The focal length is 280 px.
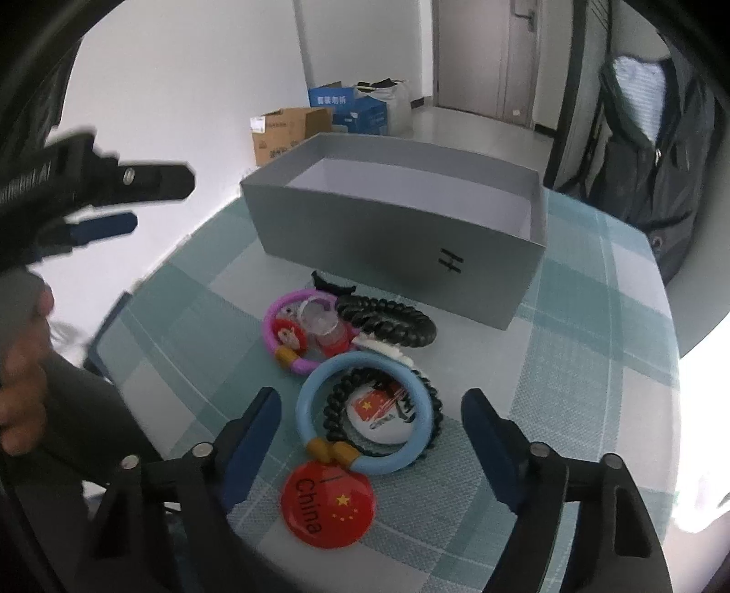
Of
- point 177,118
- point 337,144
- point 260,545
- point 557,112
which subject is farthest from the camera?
point 557,112

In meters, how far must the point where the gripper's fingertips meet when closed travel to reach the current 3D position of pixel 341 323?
0.039

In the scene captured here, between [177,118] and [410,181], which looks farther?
[177,118]

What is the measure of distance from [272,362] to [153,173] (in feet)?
0.375

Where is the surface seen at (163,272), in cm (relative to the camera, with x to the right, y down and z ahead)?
(-18.9, -4.0, 20.0)

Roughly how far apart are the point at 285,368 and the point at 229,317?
0.059m

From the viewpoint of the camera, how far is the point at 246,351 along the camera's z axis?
0.152 m

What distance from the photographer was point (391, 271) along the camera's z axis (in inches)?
6.18

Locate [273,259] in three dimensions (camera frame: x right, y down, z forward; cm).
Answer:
(-7.4, -4.3, 19.8)

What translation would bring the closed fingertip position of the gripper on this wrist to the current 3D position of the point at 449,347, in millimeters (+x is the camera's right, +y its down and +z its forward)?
(40, -20, 18)

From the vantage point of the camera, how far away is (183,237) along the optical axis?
83.1 centimetres

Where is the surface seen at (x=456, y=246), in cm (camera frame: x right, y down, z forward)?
(3.9, -3.2, 12.4)

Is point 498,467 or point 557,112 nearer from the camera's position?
point 498,467

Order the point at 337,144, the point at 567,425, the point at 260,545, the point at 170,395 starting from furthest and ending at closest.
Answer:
the point at 337,144 > the point at 170,395 > the point at 567,425 > the point at 260,545

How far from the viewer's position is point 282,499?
0.100m

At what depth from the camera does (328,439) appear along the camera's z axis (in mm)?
115

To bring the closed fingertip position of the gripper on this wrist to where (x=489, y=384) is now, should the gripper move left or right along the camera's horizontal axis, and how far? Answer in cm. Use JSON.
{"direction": "right", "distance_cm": 5.8}

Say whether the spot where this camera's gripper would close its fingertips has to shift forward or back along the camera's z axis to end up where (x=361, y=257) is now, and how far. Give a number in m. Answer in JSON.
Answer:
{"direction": "forward", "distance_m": 0.030}

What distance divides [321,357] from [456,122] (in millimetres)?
2068

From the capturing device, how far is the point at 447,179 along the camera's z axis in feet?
0.623

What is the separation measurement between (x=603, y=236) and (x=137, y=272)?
1170mm

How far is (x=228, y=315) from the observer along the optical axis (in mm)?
168

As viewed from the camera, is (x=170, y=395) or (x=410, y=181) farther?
(x=410, y=181)

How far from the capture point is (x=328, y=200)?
0.446 feet

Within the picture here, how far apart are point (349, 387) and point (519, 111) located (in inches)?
96.62

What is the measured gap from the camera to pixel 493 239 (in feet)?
0.366

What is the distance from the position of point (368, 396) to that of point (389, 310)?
0.048m
